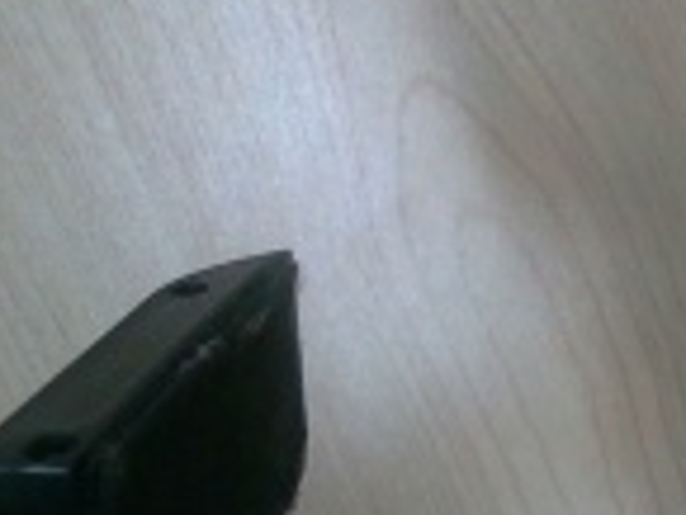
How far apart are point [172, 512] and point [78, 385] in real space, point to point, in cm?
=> around 1.2 centimetres
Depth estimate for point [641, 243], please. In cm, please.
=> around 16.0 centimetres
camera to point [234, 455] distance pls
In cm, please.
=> around 8.7 centimetres
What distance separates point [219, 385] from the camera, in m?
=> around 0.085 metres
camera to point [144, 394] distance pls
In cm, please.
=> around 7.7 centimetres
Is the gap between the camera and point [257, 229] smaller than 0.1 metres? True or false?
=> false
